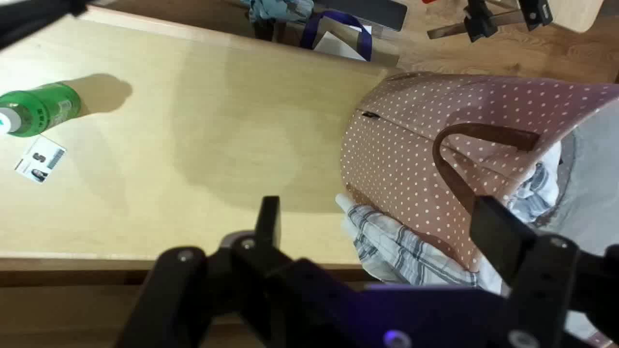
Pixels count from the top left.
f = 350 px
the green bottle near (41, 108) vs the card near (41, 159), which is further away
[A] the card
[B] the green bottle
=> A
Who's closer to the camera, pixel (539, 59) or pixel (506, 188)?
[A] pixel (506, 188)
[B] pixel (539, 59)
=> A
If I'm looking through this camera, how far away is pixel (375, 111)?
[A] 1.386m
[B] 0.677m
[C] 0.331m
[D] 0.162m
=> B
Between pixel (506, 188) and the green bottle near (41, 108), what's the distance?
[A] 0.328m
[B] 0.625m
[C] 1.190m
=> B
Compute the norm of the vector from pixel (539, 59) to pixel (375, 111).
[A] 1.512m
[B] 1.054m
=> B
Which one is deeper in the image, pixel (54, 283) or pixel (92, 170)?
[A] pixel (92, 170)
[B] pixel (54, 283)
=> B
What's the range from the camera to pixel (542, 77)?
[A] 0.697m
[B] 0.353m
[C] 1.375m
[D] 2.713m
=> C
